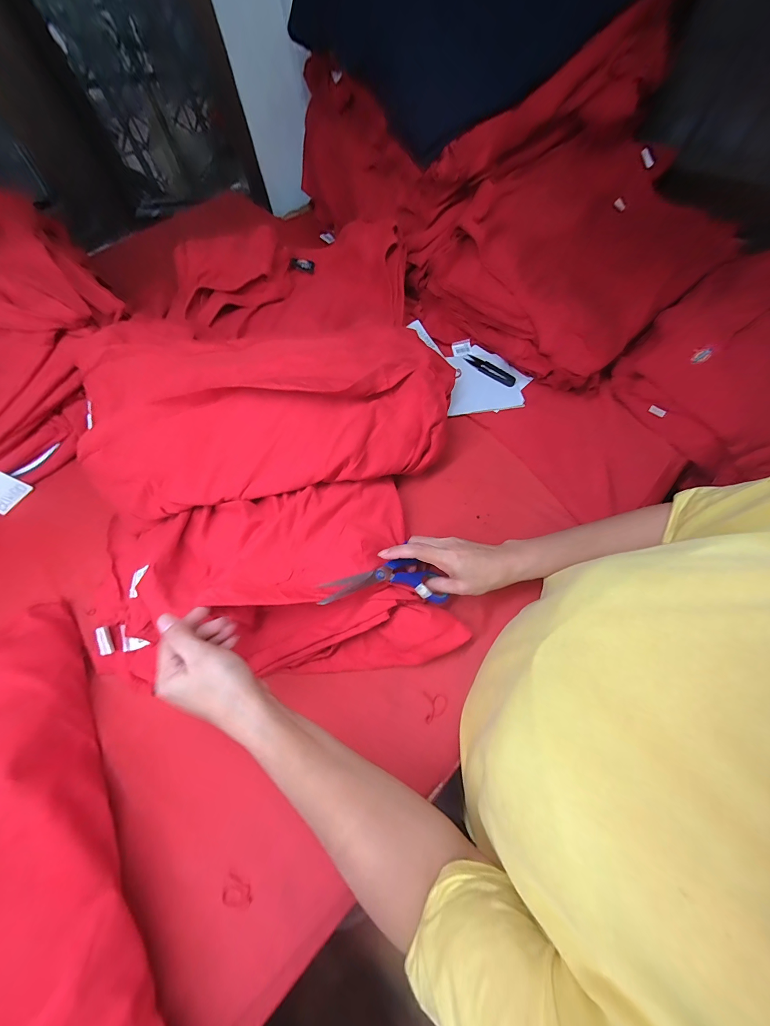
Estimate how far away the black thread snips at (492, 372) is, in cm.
57.0
